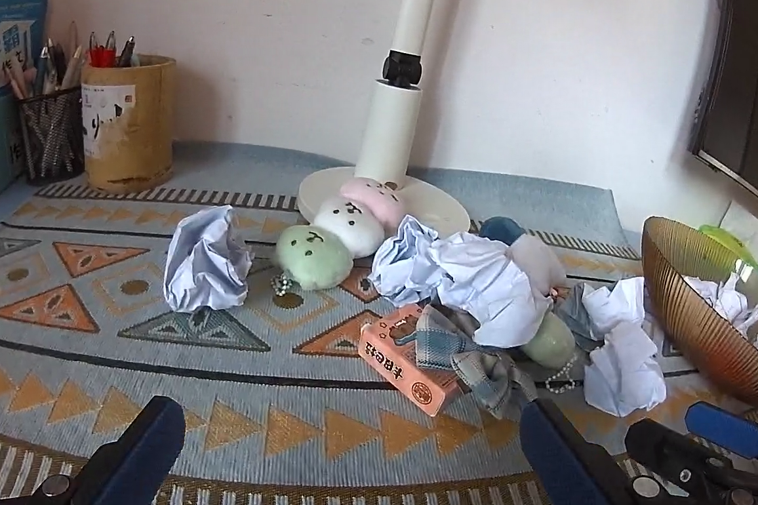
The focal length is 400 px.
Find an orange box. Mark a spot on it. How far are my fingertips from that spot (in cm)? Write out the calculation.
Where the fingertips would meet: pixel (348, 388), depth ≈ 13.1 cm
Orange box: pixel (427, 389), depth ≈ 18.8 cm
Forward = object depth - fingertip depth = 18.8 - 13.1 = 5.7 cm
Right of the fingertips ≈ 3.8 cm
Down from the fingertips ≈ 1.6 cm
Straight-line distance = √(forward² + right² + down²) = √(5.7² + 3.8² + 1.6²) = 7.0 cm
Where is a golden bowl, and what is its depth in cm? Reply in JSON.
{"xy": [675, 250], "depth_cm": 34.7}
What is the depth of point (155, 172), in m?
0.342
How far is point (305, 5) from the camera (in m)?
0.334
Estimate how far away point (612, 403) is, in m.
0.198
